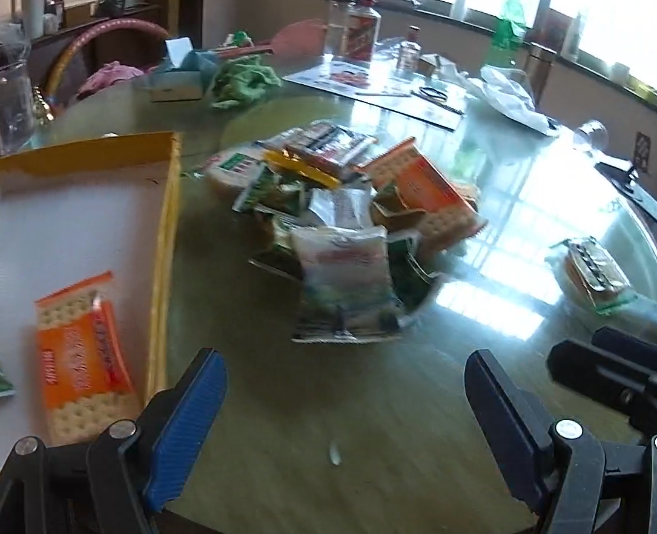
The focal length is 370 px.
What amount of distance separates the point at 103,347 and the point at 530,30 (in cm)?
179.3

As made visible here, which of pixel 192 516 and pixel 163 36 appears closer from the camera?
pixel 192 516

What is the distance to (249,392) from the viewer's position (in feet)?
0.765

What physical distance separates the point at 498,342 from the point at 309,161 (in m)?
0.227

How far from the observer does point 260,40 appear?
5.530 ft

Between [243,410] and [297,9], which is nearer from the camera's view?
[243,410]

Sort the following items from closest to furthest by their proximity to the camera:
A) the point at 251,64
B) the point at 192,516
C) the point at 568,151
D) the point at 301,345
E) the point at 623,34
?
the point at 192,516 < the point at 301,345 < the point at 251,64 < the point at 568,151 < the point at 623,34

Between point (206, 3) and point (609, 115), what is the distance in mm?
1996

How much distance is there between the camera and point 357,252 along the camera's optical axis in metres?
0.252

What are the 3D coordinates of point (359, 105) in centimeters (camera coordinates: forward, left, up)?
(55.3, -4.7, 25.7)

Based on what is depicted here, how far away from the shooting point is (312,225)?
0.291 m

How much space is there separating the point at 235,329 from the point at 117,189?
0.603 ft

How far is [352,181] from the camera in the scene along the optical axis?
13.01 inches

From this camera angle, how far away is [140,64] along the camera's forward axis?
133.7 centimetres

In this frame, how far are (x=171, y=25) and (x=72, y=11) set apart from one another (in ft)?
1.887

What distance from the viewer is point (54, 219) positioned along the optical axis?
10.71 inches

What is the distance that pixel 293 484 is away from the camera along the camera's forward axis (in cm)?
19.3

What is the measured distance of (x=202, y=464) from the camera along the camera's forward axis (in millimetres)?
193

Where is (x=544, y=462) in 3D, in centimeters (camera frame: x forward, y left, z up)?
(6.5, -4.8, -4.5)

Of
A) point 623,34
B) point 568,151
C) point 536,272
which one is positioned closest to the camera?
point 536,272

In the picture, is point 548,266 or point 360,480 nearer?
point 360,480

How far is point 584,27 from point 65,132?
6.004ft

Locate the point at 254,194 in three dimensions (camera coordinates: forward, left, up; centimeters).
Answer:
(28.9, 5.9, 5.7)
